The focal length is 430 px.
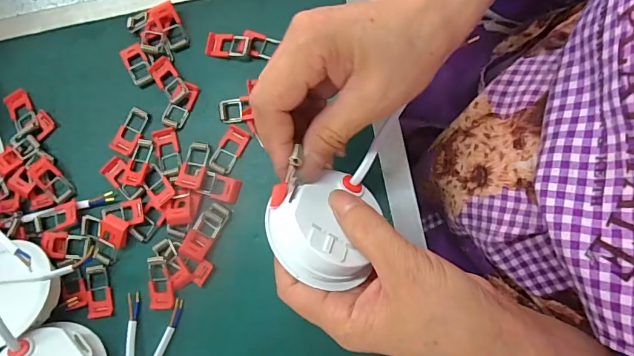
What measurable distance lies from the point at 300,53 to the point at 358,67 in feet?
0.097

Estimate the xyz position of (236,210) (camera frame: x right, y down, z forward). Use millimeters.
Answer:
(-61, 24, 321)

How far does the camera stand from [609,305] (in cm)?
20.9

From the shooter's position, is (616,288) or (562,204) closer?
(616,288)

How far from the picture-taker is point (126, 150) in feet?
1.079

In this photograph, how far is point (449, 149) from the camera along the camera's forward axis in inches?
13.93

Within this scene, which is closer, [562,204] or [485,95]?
[562,204]

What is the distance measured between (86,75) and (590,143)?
1.169ft

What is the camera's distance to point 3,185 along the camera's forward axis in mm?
322

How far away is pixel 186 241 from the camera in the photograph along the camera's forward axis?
309 millimetres

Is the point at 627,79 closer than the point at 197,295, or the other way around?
the point at 627,79

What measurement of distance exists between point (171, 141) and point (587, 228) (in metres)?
0.279

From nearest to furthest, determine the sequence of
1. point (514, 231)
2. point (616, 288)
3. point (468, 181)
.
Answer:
point (616, 288)
point (514, 231)
point (468, 181)

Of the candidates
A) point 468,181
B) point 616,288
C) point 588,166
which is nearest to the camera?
point 616,288

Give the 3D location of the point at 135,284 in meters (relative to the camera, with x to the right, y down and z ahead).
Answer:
(-0.134, 0.078, 0.314)

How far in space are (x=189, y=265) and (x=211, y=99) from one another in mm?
128

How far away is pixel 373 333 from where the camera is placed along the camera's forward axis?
21.5 centimetres

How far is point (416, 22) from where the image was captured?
0.211m

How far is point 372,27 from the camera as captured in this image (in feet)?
0.678

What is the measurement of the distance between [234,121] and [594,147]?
0.770ft

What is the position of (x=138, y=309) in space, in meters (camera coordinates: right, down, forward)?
(-0.130, 0.095, 0.310)

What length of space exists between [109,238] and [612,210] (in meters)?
0.318

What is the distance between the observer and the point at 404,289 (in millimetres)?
209
